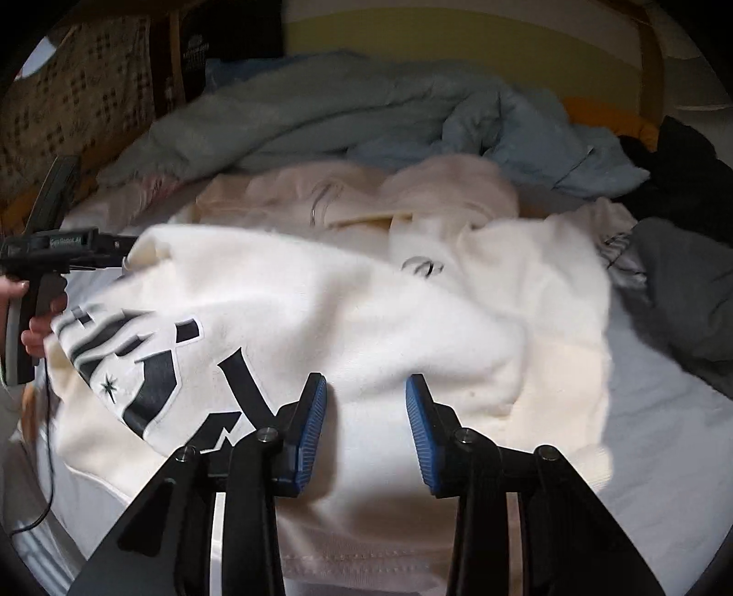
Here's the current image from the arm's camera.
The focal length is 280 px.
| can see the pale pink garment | Y |
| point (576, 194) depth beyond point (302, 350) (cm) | 30.8 |
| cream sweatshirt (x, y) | (348, 317) |
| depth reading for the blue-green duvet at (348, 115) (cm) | 53.0 |
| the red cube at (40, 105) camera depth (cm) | Can't see any red cube |
